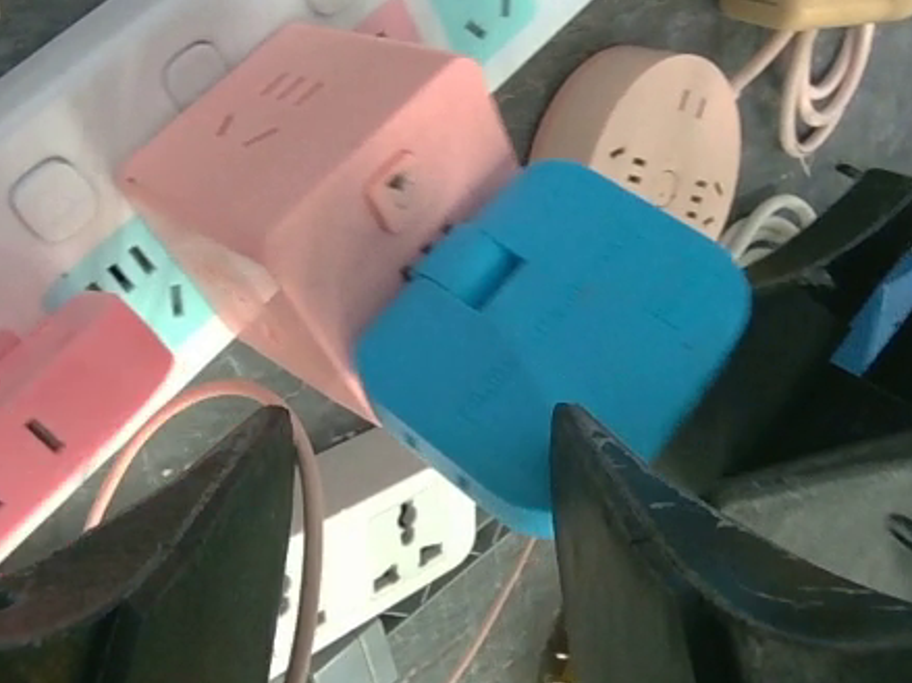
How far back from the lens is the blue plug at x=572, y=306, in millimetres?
Approximately 169 millimetres
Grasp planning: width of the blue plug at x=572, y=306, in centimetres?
Approximately 5.7 centimetres
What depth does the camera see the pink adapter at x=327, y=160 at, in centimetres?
Approximately 16.4 centimetres
